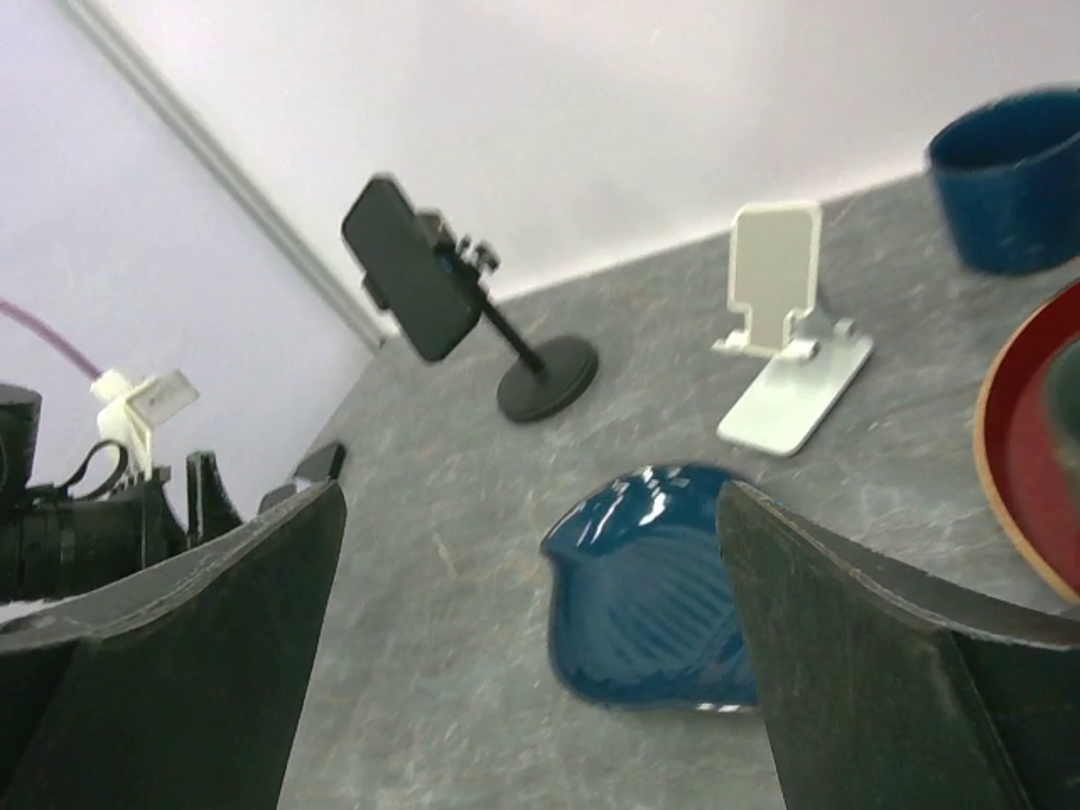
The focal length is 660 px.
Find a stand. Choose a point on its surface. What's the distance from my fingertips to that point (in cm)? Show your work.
Where the fingertips would meet: at (528, 498), depth: about 14.9 cm
Stand: at (815, 350), depth: about 41.0 cm
Ahead = object depth - fingertip depth = 41.0 - 14.9 = 26.1 cm
Right of the fingertips: about 17.6 cm
Down from the fingertips: about -5.6 cm
Straight-line distance = sqrt(ahead^2 + right^2 + down^2) = sqrt(26.1^2 + 17.6^2 + (-5.6)^2) = 32.0 cm
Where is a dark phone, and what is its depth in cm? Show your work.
Pixel: (410, 282)
Opposite edges: (358, 199), (454, 346)
Apparent size = sqrt((454 - 358)^2 + (346 - 199)^2) = 176 px
Real size: about 14.7 cm
Distance from the camera = focal length * real size / apparent size = 660 * 14.7 / 176 = 55.1 cm
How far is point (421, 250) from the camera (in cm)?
51.9
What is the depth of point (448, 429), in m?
0.71
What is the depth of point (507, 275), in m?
0.89
